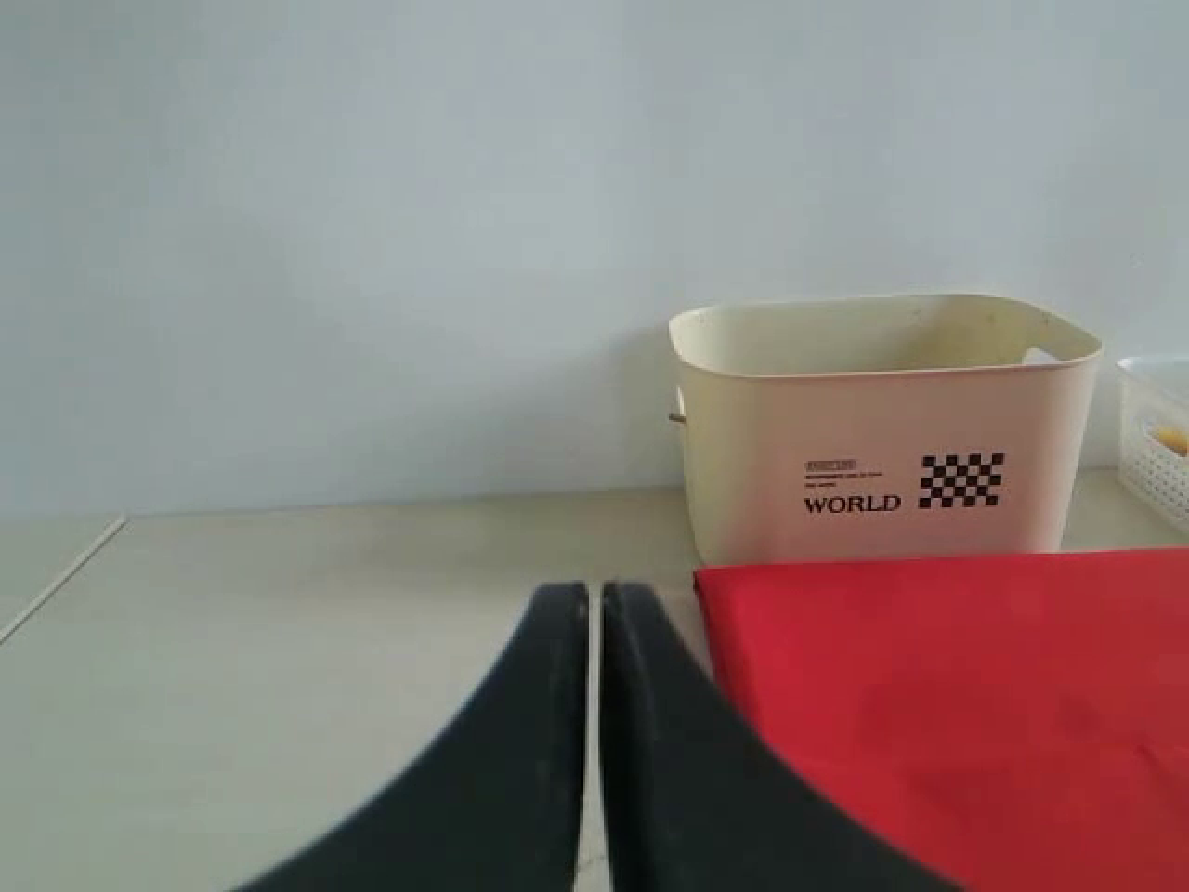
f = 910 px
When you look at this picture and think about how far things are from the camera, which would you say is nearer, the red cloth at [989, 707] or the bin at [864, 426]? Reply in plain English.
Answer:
Between the red cloth at [989, 707] and the bin at [864, 426], the lens is nearest to the red cloth.
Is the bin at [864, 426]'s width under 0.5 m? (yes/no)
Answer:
yes
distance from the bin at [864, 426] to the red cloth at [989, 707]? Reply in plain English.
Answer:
The segment joining the bin at [864, 426] and the red cloth at [989, 707] has a length of 16.3 cm.
